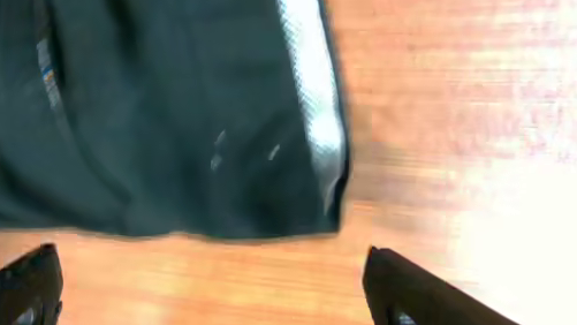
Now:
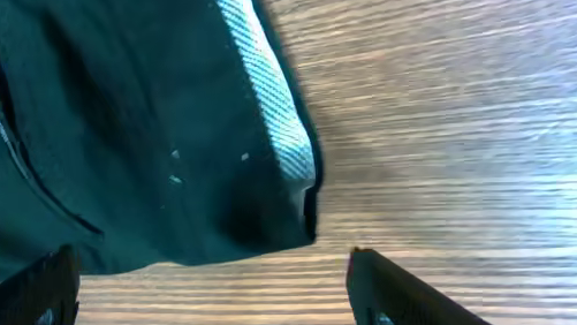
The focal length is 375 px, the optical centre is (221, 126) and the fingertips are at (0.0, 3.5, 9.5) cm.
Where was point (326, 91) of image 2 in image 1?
[359, 94]
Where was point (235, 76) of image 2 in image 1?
[285, 78]
